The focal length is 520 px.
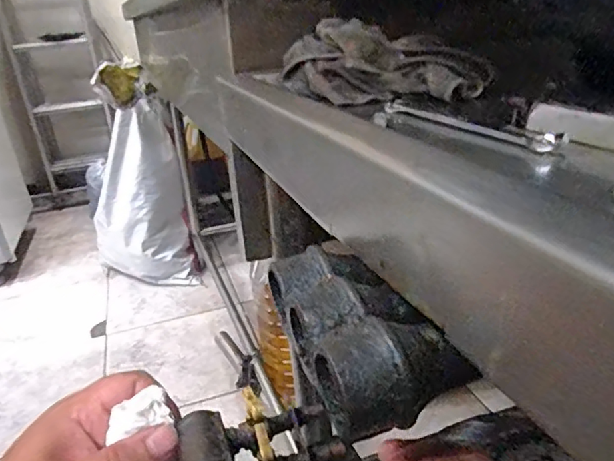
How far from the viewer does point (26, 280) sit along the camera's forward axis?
76.99 inches

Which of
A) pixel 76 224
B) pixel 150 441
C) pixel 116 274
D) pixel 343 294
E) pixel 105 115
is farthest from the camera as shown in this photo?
pixel 105 115

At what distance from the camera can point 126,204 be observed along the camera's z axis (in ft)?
5.592

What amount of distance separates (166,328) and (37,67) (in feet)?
5.578

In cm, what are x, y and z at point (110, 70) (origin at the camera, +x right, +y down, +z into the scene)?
(-56.1, -45.5, 148.5)

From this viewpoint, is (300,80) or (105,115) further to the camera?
(105,115)

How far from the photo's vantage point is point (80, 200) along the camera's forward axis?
271.0 centimetres

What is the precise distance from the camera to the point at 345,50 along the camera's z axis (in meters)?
0.403

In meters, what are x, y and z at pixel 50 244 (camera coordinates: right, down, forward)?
(-1.164, 0.065, 2.362)

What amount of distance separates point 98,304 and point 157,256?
0.253m

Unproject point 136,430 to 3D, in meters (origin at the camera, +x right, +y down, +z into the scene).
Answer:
(-0.087, 0.102, 0.266)

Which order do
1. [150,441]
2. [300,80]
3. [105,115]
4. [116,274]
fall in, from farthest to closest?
1. [105,115]
2. [116,274]
3. [300,80]
4. [150,441]

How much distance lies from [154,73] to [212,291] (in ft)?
2.325

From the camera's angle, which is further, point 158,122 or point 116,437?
point 158,122

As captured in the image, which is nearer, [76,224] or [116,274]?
[116,274]

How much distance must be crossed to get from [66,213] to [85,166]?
0.254 m

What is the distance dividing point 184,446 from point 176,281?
1.595 meters

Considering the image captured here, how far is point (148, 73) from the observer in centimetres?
151.4

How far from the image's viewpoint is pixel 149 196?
1.720 metres

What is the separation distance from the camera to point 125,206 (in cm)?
170.7

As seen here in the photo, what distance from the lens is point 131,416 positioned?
0.885 feet

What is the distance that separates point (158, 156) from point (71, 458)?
59.56 inches

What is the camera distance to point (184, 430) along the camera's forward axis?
0.880ft
